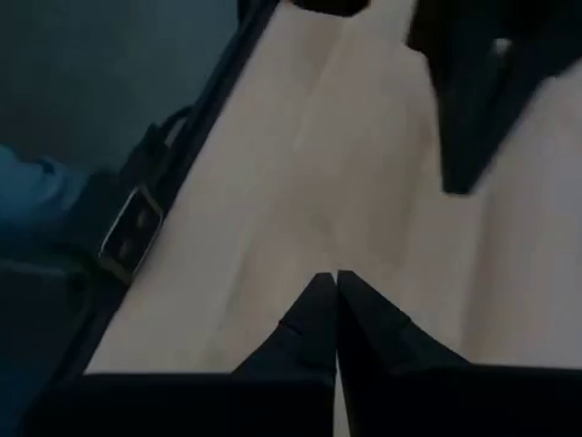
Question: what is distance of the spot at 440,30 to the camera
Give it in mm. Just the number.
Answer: 154

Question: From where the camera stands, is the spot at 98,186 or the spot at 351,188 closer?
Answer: spot at 98,186

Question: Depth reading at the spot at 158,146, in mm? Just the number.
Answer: 225

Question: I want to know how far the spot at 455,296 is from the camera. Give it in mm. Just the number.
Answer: 239

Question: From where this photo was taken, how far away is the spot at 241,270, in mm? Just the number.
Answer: 236

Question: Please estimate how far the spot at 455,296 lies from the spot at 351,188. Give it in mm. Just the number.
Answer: 93

